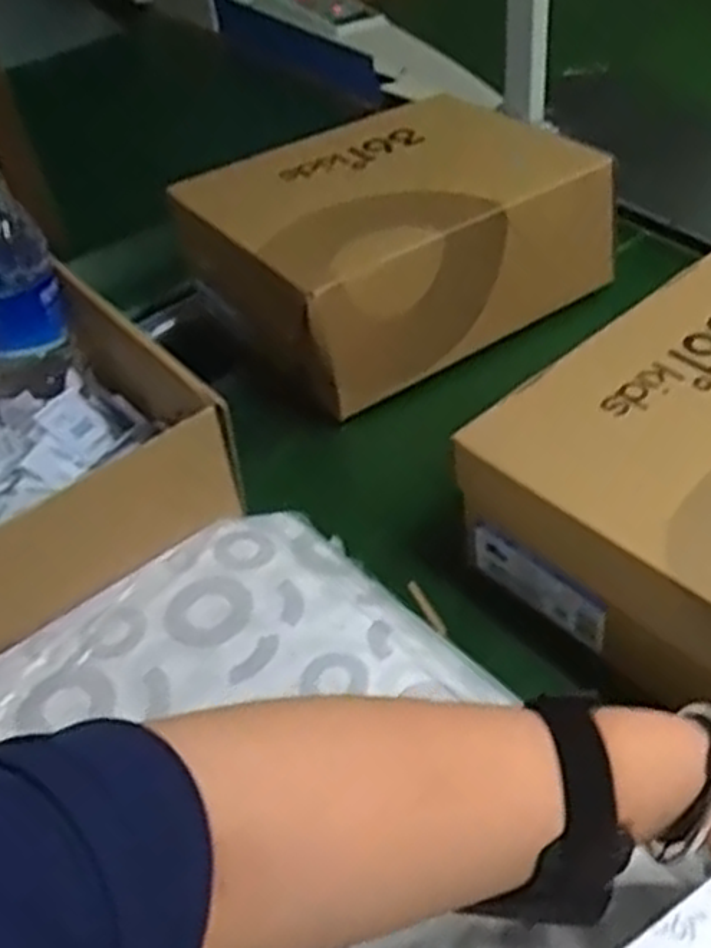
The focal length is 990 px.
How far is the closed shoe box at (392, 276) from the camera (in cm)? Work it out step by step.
Edges: (219, 296), (612, 159)
Actual size ≈ 33.8 cm
Apparent size = √((612 - 219)² + (296 - 159)²) = 416 px
Depth = focal length × actual size / apparent size = 990 × 33.8 / 416 = 80.4 cm
